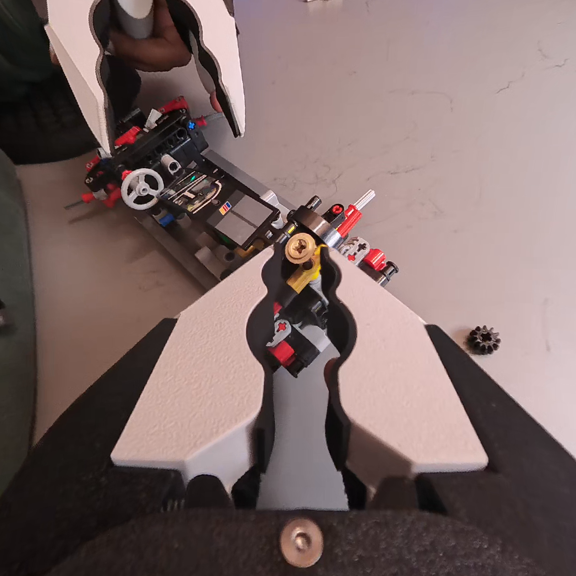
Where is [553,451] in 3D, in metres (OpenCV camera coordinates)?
(0.047, 0.029, 0.063)

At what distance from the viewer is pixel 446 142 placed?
23.2 centimetres

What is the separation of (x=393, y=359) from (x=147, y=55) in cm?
27.8

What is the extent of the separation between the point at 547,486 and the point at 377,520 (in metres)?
0.030

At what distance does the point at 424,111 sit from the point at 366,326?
0.218 meters

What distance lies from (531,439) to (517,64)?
28.6cm

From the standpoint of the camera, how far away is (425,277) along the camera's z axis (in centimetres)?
19.2

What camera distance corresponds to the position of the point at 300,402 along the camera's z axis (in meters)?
0.177

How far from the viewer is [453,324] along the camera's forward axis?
0.579ft

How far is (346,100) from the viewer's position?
0.897ft

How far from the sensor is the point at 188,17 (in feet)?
0.696

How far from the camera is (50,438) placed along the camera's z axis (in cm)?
6.9

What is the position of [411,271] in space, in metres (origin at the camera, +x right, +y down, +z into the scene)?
(0.068, -0.009, 0.195)

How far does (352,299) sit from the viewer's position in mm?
103

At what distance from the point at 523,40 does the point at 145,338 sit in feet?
1.081

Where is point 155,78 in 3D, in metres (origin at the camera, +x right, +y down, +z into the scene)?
(-0.122, -0.195, 0.349)

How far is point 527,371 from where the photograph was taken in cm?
15.9

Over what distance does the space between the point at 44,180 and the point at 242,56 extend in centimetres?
20.1
